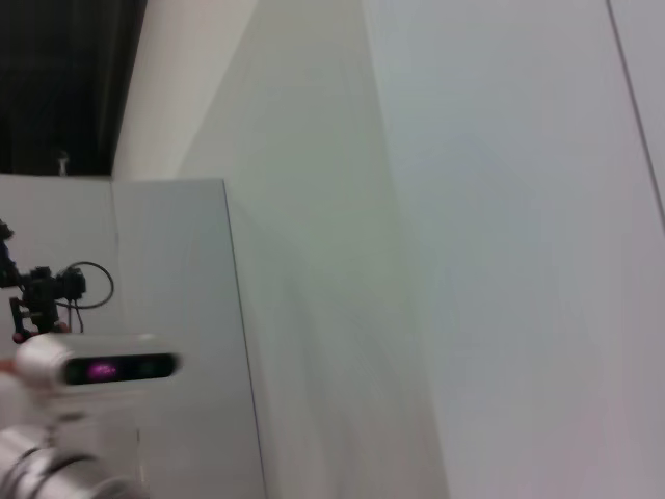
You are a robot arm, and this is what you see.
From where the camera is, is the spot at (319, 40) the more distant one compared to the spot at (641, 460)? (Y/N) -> Y
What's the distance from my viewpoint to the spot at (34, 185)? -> 153.8 centimetres
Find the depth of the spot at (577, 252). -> 56.9 centimetres
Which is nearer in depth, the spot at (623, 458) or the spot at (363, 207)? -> the spot at (623, 458)
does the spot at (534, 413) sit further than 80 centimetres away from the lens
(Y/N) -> N
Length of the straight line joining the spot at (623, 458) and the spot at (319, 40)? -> 83.9 centimetres
